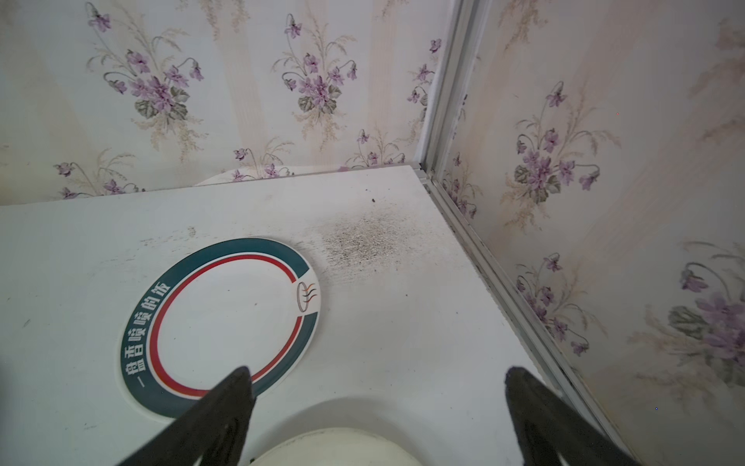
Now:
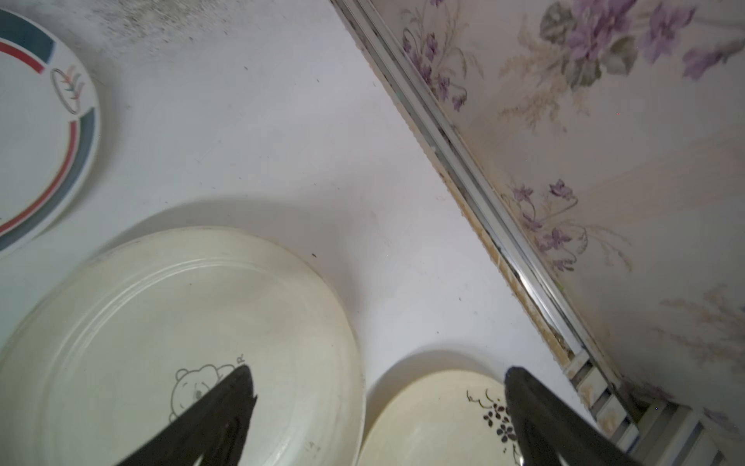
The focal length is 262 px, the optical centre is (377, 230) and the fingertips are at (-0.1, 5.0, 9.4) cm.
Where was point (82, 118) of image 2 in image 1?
[306, 315]
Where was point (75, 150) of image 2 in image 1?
[297, 335]
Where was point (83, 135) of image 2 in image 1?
[304, 326]
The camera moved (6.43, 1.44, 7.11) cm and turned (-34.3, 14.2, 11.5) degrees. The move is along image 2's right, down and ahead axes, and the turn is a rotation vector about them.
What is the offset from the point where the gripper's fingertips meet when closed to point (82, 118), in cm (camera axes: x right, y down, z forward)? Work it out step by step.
In image 1: (306, 315)
Lens distortion: small
Without the rotation = (306, 315) rotated by (34.3, -14.2, -11.5) degrees = (235, 175)
Shift in x = 235 - 82 = 153 px
Pixels from centre = 235 - 377 = -142 px
Depth = (focal length · move right - pixels from centre · move ahead) / shift = (262 · 6.43 - (-142) · 7.11) / 153 = (1684.66 - (-1009.62)) / 153 = 2694.28 / 153 = 17.6 cm
Right of the camera ≈ -19.9 cm
Down from the camera ≈ -7.1 cm
From the fingertips = (right, down, depth) - fingertips = (-19.9, -7.1, 17.6) - (-0.1, 5.0, 9.4) = (-19.8, -12.1, 8.2) cm
Between the fingers? no
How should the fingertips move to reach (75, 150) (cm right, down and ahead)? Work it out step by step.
In image 1: (297, 335)
Lens distortion: small
Without the rotation = (297, 335) rotated by (34.3, -14.2, -11.5) degrees = (234, 196)
Shift in x = 234 - 75 = 159 px
Pixels from centre = 234 - 377 = -143 px
Depth = (focal length · move right - pixels from centre · move ahead) / shift = (262 · 6.43 - (-143) · 7.11) / 159 = (1684.66 - (-1016.73)) / 159 = 2701.39 / 159 = 17.0 cm
Right of the camera ≈ -19.7 cm
Down from the camera ≈ -4.9 cm
From the fingertips = (right, down, depth) - fingertips = (-19.7, -4.9, 17.0) - (-0.1, 5.0, 9.4) = (-19.6, -9.9, 7.6) cm
Between the fingers? no
